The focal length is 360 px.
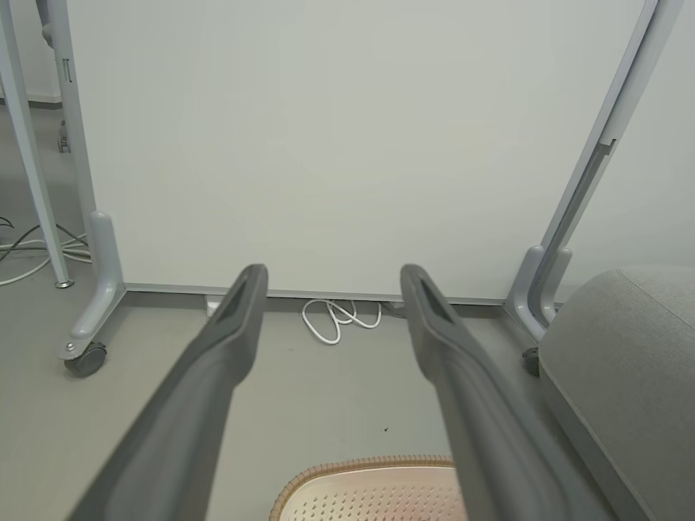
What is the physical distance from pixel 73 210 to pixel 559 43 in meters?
1.477

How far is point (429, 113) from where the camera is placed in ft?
2.134

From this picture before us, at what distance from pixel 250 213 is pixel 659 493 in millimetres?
757

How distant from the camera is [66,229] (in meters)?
1.092

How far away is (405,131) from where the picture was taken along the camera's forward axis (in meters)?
0.662

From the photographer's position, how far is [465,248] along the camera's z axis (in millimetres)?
823

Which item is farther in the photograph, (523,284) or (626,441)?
(523,284)

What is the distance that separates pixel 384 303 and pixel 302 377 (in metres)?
0.319

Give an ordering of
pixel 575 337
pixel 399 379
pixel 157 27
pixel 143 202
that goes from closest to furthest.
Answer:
pixel 157 27 → pixel 575 337 → pixel 143 202 → pixel 399 379

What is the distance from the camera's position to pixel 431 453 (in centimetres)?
61.3

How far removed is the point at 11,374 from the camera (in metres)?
0.613

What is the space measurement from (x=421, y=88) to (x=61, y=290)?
36.10 inches

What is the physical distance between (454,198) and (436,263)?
160mm

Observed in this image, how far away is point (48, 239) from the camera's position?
78.2cm

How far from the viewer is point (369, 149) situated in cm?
67.2

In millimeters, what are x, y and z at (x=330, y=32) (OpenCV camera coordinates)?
(-28, -373, 561)

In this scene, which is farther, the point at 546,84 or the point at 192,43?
the point at 546,84

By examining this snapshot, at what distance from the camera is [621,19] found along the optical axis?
60.3cm

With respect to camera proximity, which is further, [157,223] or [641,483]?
[157,223]

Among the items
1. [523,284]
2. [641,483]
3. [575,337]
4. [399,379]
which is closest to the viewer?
[641,483]

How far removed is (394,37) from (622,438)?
0.701 meters

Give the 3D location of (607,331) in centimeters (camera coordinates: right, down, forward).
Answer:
(40.0, 11.0, 54.1)

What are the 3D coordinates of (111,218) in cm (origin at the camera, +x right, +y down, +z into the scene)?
(-46.1, -8.3, 67.9)
